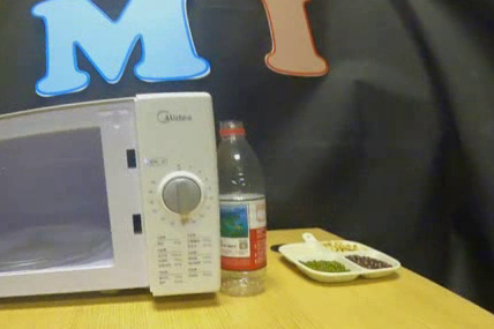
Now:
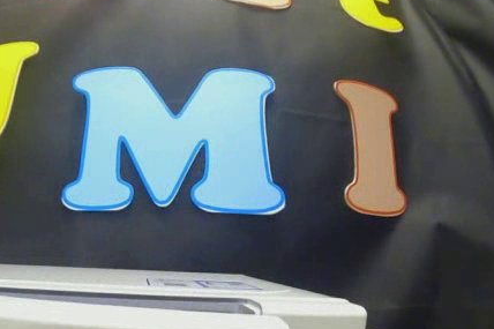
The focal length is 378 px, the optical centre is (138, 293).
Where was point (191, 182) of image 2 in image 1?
[132, 64]
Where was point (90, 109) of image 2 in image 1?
[48, 27]
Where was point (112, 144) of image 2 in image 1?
[68, 48]
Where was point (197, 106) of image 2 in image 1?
[131, 12]
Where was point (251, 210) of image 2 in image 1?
[182, 77]
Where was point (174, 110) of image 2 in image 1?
[113, 17]
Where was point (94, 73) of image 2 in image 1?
[46, 2]
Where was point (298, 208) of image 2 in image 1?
[227, 75]
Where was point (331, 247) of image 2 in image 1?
[261, 102]
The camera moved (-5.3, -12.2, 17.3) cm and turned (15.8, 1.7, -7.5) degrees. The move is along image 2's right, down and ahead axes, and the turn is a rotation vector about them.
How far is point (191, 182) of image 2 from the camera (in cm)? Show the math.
Match in image 1: (132, 64)
Lens distortion: too large to triangulate
Depth by eye ≈ 54.4 cm
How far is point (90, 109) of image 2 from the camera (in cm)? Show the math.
Match in image 1: (48, 27)
Lens distortion: too large to triangulate
Depth by eye ≈ 54.4 cm
